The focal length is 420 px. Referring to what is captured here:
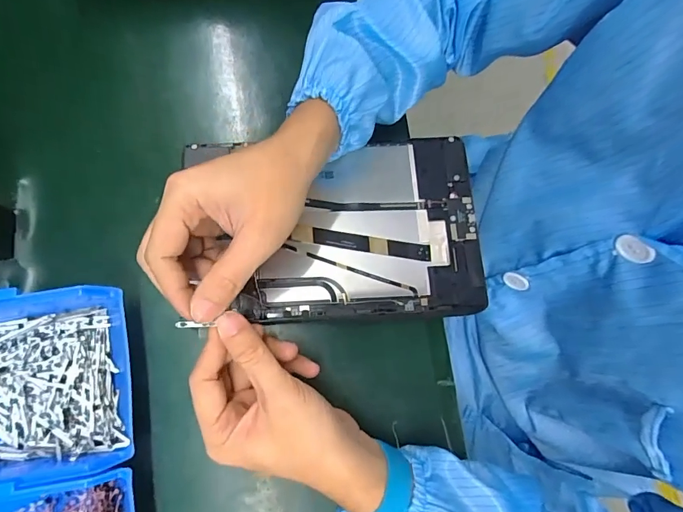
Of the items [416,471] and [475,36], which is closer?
[416,471]

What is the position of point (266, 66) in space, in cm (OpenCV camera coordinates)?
(-7.4, -18.2, 39.8)

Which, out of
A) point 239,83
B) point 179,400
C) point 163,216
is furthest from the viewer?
point 239,83

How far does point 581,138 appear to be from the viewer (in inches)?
11.85

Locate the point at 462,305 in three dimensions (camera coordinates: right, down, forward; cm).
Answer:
(9.4, 4.0, 34.5)

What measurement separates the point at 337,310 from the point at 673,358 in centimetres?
20.2

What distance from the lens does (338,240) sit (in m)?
0.345

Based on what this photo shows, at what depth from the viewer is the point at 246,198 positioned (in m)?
0.242

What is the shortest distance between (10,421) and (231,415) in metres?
0.190

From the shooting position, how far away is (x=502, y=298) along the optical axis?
38.0 cm

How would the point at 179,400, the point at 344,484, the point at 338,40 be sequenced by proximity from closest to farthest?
the point at 344,484, the point at 338,40, the point at 179,400

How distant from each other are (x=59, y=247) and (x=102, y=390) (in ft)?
0.437

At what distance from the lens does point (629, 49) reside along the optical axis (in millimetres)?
251

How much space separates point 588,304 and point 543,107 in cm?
14.6

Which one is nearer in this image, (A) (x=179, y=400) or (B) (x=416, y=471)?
(B) (x=416, y=471)

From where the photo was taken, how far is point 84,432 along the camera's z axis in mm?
291

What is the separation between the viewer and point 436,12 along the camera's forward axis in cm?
34.7

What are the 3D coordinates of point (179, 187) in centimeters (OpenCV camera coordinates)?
(-9.3, -3.9, 23.2)

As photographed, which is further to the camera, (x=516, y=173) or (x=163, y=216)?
(x=516, y=173)

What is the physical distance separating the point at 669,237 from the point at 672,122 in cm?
6.6

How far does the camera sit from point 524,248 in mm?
343

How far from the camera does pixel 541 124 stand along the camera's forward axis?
331 mm

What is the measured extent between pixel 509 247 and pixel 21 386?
0.401 m
